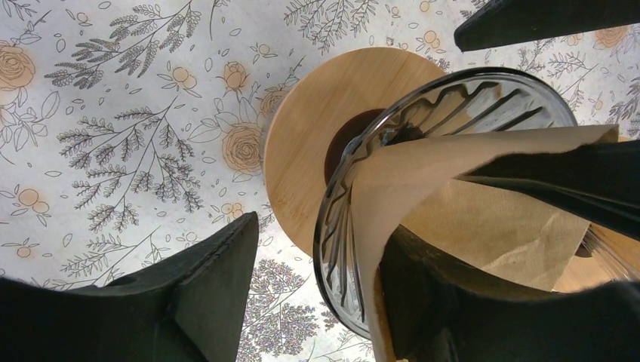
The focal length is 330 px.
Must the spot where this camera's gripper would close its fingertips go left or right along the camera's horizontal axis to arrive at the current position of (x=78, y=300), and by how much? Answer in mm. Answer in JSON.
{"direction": "left", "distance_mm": 29}

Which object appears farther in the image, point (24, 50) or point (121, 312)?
point (24, 50)

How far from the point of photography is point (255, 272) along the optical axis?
0.283 metres

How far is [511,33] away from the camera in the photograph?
13.5 cm

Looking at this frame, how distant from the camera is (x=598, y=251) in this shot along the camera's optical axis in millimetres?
217

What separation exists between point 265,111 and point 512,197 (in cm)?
18.3

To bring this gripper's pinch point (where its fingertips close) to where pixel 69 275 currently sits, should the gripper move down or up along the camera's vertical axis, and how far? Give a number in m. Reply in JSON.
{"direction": "down", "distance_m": 0.052}

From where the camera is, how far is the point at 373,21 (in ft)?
0.848

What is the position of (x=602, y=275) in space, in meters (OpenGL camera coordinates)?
(0.214, -0.069, -0.244)

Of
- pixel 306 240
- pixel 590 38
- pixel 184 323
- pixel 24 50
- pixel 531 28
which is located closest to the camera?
pixel 184 323

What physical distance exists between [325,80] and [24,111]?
0.698 feet

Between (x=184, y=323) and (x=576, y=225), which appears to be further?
(x=576, y=225)

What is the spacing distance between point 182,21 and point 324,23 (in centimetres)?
10.3

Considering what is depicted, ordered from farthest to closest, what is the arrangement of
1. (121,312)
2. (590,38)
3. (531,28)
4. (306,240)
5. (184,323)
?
(590,38), (306,240), (531,28), (184,323), (121,312)

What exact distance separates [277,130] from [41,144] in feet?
0.619

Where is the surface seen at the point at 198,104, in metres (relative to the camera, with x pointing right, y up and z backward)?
(-0.092, 0.060, -0.242)

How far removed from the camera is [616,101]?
13.18 inches

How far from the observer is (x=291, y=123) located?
155 mm

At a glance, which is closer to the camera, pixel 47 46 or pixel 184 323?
pixel 184 323

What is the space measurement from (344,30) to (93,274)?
275 millimetres

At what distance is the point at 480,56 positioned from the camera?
28.7 centimetres

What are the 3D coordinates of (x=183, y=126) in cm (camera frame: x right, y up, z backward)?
(-10.4, 4.4, -24.3)

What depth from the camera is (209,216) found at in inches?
10.36

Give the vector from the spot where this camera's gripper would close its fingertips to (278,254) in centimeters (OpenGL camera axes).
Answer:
(-3.5, -4.3, -13.6)

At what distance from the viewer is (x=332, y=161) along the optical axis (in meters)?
0.164

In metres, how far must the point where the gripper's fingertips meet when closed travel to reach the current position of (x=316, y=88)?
0.065

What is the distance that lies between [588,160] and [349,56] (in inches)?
4.15
